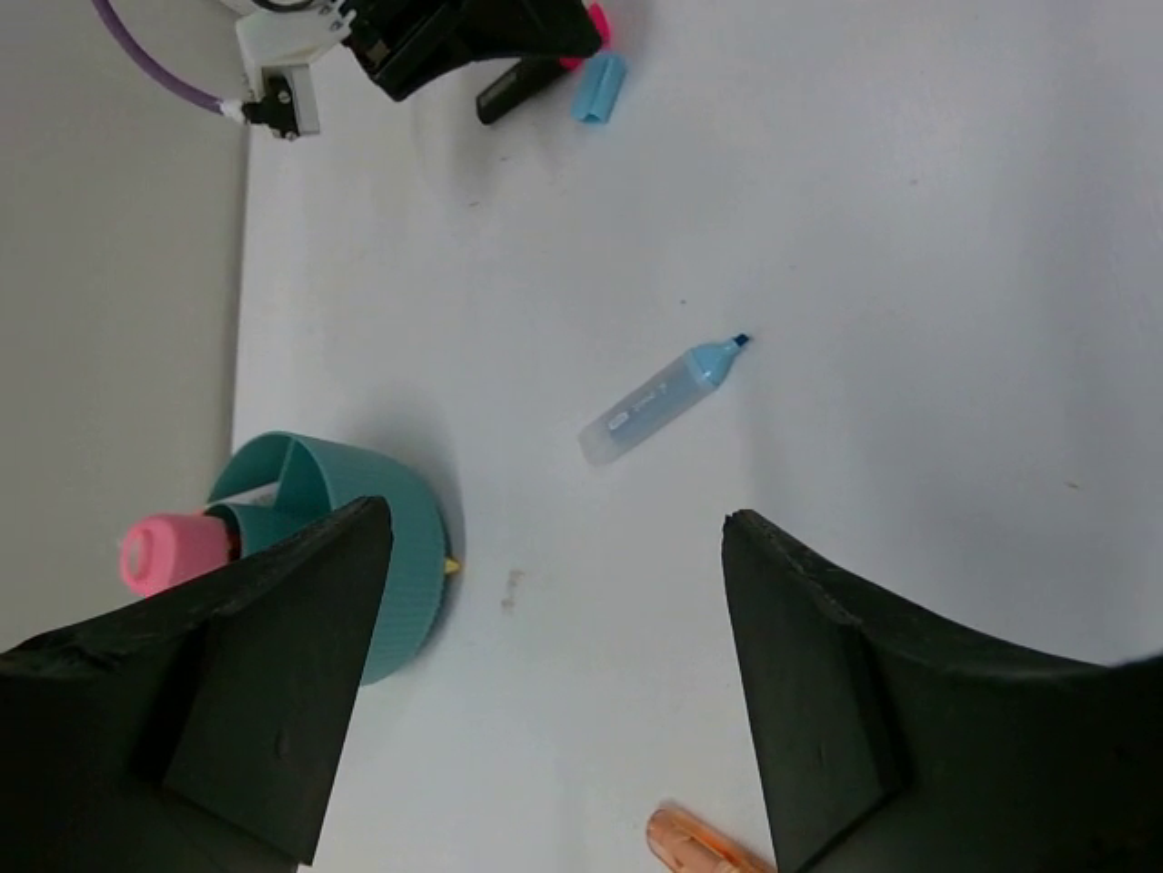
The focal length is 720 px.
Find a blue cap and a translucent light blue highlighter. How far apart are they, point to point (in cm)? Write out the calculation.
Blue cap: at (595, 99), depth ≈ 42.1 cm
Translucent light blue highlighter: at (700, 371), depth ≈ 35.6 cm
Gap in the image plane ≈ 17.6 cm
Depth gap = 42.1 - 35.6 = 6.5 cm
Total distance = √(gap in the image plane² + depth gap²) = √(17.6² + 6.5²) = 18.8 cm
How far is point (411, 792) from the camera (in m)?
0.42
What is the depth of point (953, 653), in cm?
7.4
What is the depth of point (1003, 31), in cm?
30.5
